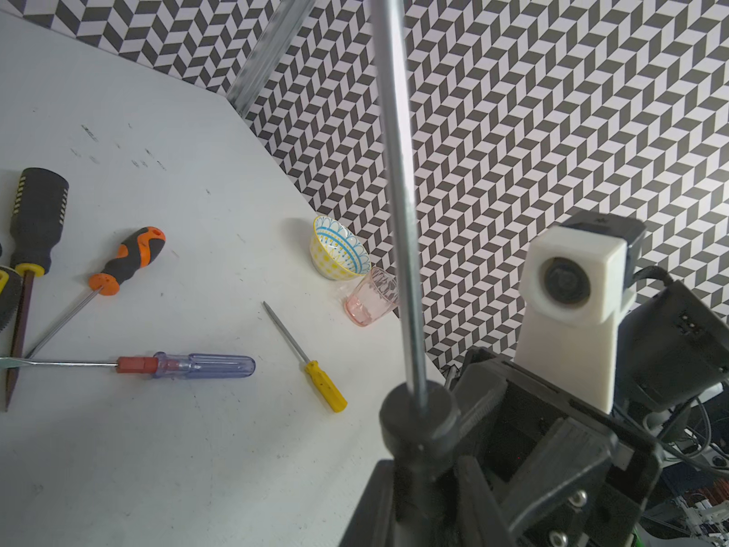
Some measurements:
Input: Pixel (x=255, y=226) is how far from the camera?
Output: About 50.0 cm.
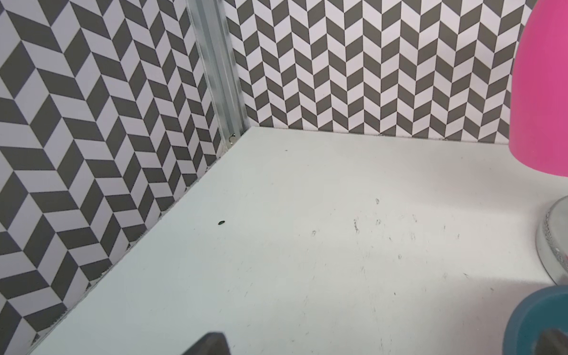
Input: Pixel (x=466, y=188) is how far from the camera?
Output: About 32.2 cm.
